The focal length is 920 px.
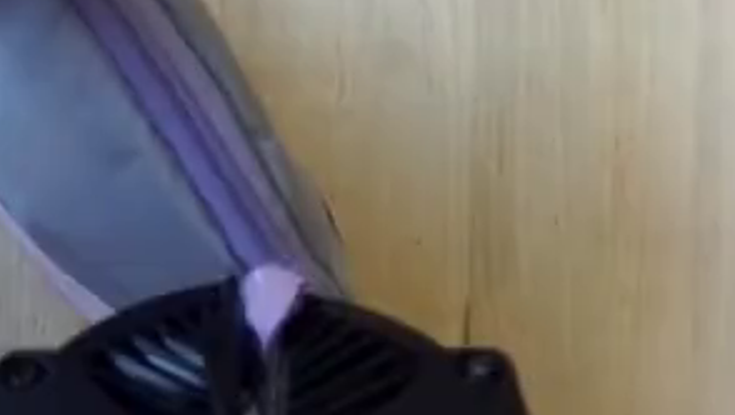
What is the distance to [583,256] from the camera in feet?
1.154

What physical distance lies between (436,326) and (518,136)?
0.251 feet

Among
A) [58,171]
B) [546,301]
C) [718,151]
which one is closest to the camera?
[58,171]

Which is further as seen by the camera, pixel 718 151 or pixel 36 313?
pixel 718 151

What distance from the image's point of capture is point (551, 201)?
13.74 inches

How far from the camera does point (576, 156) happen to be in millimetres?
354

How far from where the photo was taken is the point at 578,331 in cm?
34.8

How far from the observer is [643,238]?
361 millimetres

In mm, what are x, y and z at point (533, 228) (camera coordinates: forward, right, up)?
(346, 60, -8)

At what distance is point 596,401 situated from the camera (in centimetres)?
34.8

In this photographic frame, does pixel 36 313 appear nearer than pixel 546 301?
Yes

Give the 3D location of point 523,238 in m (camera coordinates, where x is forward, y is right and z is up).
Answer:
(0.344, 0.056, -0.012)

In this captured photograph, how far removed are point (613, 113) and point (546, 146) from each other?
31 millimetres

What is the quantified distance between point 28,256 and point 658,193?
23.3 centimetres

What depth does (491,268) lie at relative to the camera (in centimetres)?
33.8

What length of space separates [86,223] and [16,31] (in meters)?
0.051

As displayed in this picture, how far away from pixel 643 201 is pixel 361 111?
116 mm

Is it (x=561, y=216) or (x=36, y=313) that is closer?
(x=36, y=313)

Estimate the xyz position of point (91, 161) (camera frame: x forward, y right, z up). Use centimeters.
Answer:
(21.9, -6.8, 1.1)

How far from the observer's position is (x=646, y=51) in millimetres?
369

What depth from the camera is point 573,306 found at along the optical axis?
0.348 metres

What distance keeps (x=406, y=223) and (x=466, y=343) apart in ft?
0.158

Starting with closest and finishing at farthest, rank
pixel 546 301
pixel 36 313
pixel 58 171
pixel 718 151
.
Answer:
pixel 58 171 < pixel 36 313 < pixel 546 301 < pixel 718 151
